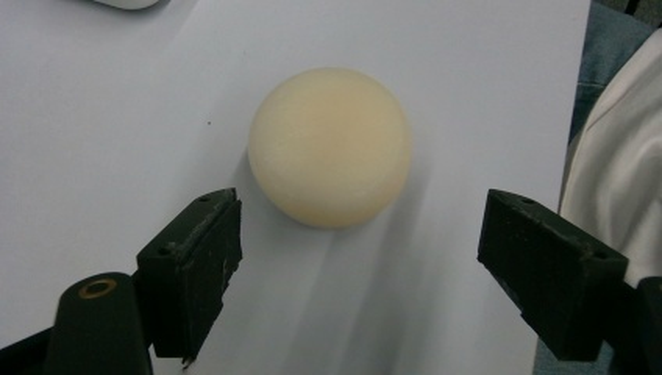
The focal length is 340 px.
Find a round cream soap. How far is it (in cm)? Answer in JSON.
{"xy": [330, 142], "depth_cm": 12.6}
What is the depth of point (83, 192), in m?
0.164
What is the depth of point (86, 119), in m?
0.177
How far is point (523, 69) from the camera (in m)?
0.177
